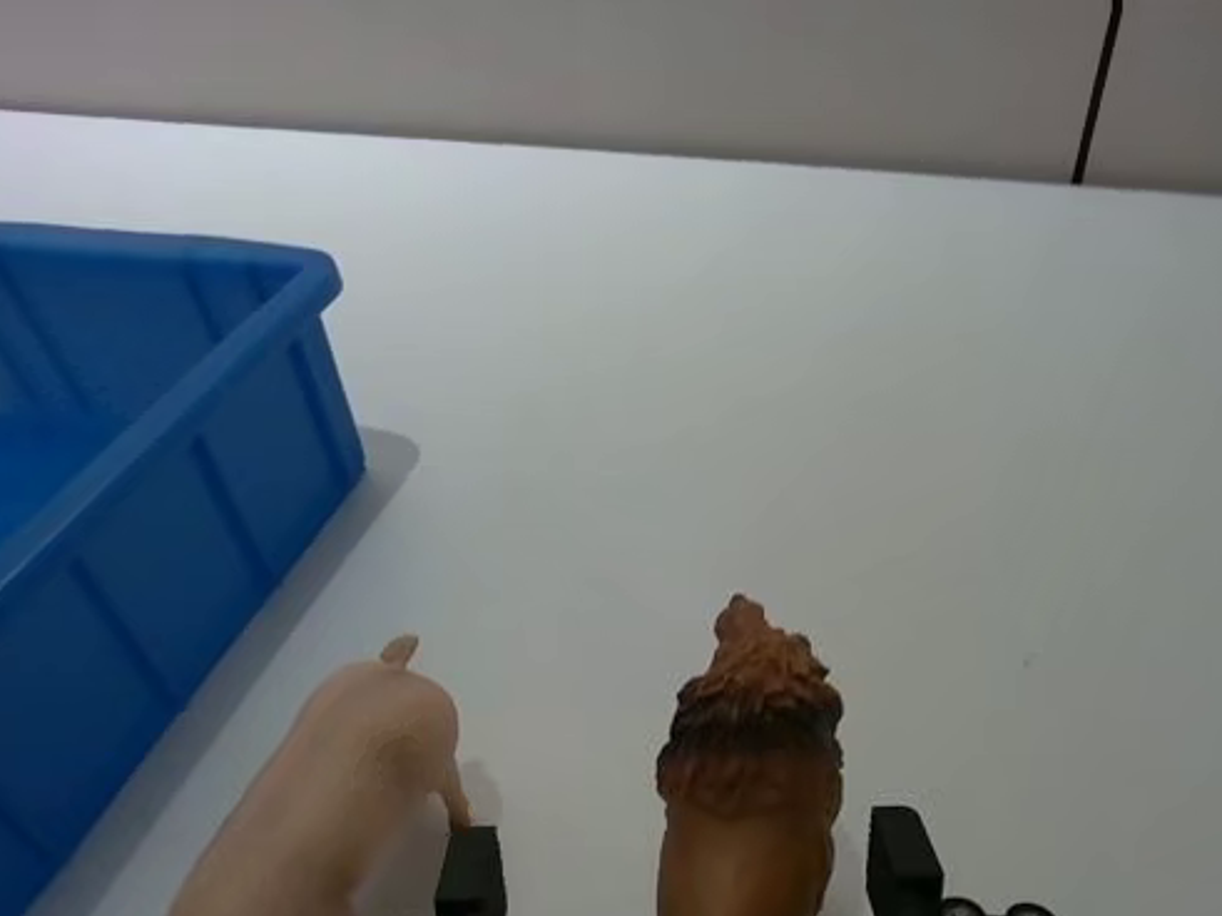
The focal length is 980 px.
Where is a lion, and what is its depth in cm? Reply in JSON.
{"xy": [745, 772], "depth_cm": 16.0}
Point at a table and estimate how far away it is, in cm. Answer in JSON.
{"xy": [1111, 424], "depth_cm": 31.7}
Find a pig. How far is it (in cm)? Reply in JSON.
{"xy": [302, 862], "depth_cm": 17.8}
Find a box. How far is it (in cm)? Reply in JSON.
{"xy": [165, 471], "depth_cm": 23.6}
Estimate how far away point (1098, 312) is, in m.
0.359
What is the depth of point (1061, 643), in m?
0.260
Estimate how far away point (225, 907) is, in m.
0.173
